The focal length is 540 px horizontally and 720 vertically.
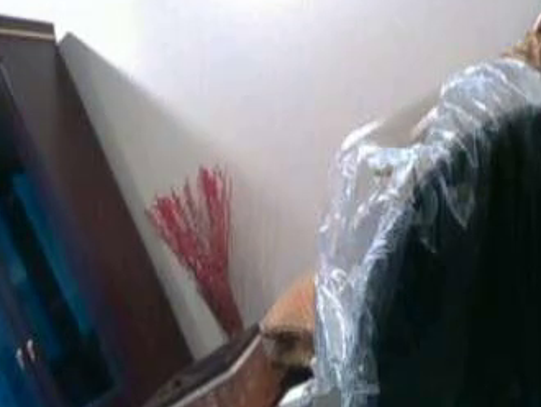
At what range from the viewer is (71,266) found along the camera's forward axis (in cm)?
239.4

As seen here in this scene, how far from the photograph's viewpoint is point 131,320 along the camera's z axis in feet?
8.121

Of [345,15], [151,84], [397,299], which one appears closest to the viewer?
[397,299]

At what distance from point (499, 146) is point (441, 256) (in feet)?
0.141

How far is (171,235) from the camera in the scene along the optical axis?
241.1 centimetres

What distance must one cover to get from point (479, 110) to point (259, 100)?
225.2 cm

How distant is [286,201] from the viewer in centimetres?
246.0

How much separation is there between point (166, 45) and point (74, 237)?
772mm

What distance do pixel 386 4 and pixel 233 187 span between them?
92.1 centimetres

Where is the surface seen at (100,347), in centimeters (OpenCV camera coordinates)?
(-73.8, 47.3, 240.2)

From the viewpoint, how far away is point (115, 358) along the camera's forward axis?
238.5 cm

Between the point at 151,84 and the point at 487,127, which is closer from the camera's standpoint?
the point at 487,127

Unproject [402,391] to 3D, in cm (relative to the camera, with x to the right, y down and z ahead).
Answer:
(5.5, 5.8, 21.4)

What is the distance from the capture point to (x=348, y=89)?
2315mm

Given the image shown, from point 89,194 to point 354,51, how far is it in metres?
1.286

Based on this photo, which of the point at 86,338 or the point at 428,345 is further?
the point at 86,338

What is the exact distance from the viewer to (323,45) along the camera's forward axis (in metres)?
2.329

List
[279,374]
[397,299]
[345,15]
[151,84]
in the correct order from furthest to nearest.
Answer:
[151,84] → [345,15] → [279,374] → [397,299]

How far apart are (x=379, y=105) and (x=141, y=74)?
113.4 centimetres

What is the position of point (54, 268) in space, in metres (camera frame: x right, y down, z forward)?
(-0.935, 0.214, 2.424)

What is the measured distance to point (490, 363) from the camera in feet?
0.768

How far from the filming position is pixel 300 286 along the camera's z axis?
6.803 feet

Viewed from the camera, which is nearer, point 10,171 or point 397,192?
point 397,192
